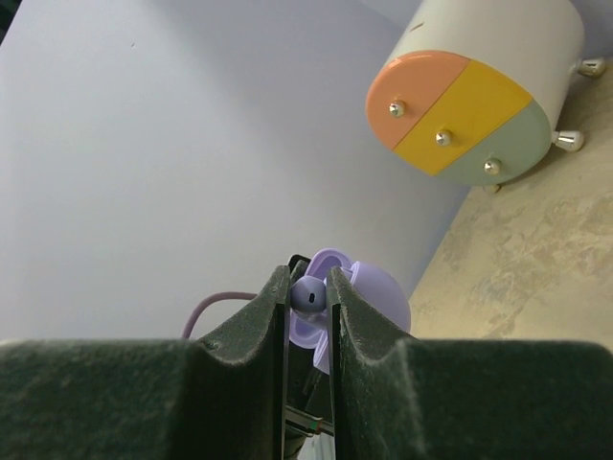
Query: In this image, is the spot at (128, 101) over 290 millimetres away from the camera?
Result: Yep
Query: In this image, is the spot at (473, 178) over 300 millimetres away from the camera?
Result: Yep
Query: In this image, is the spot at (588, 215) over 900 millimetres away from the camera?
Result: Nope
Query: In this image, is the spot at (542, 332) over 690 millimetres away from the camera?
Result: Nope
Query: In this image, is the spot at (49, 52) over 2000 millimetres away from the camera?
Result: Nope
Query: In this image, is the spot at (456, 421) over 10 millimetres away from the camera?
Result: Yep
